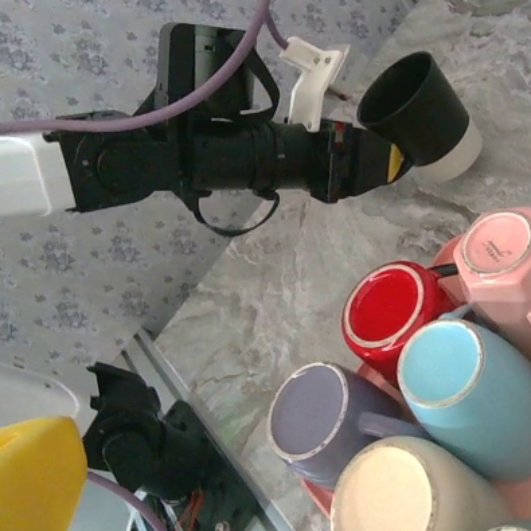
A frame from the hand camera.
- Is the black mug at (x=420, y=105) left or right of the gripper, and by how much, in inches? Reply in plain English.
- For the black mug at (x=420, y=105): 2.9 inches to the right.
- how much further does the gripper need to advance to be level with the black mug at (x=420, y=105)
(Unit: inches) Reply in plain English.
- 15.6 inches from the fingertips.
